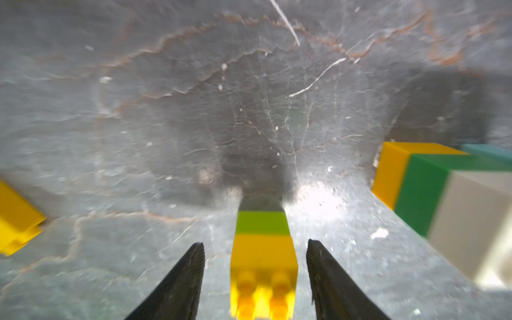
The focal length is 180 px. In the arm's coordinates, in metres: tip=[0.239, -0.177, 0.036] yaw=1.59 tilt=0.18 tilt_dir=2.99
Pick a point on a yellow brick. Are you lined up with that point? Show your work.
Yellow brick: pixel (264, 258)
Spot straight below the gripper: (255, 254)
Offset right in the image ≈ 0.003 m
Offset up in the image ≈ 0.007 m, after correcting for the viewing angle (in raw pixels, the point is below the landing spot)
Image right, in the arm's axes = (cos(yaw), sin(yaw)) = (cos(1.59), sin(1.59)) = (-0.019, 1.000)
Image up, in the arm's axes = (-sin(yaw), cos(yaw)) = (-1.000, -0.019)
Move = offset right × image right + offset up × image up = 0.003 × (-0.019, 1.000) + 0.007 × (-1.000, -0.019) = (-0.007, 0.003) m
New position = tip + move = (0.239, -0.177) + (-0.007, 0.003) = (0.232, -0.174) m
Length of the move = √((-0.007)² + 0.003²) = 0.008 m
Lined up (within 0.02 m)? 0.008 < 0.02, so yes
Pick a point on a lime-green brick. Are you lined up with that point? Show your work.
Lime-green brick: pixel (255, 222)
Spot straight below the gripper: (255, 254)
Offset right in the image ≈ 0.000 m
Offset up in the image ≈ 0.007 m
Image right, in the arm's axes = (cos(yaw), sin(yaw)) = (cos(1.59), sin(1.59)) = (-0.019, 1.000)
Image up, in the arm's axes = (-sin(yaw), cos(yaw)) = (-1.000, -0.019)
Move = offset right × image right + offset up × image up = 0.000 × (-0.019, 1.000) + 0.007 × (-1.000, -0.019) = (-0.007, 0.000) m
New position = tip + move = (0.239, -0.177) + (-0.007, 0.000) = (0.232, -0.177) m
Length of the move = √((-0.007)² + 0.000²) = 0.007 m
Lined up (within 0.02 m)? 0.007 < 0.02, so yes
